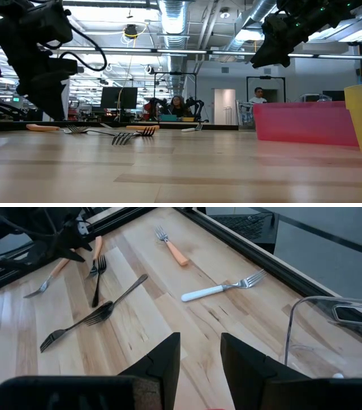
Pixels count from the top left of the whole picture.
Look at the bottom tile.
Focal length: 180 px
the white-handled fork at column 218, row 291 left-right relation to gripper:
Right.
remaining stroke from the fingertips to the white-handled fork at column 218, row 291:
26.4 centimetres.
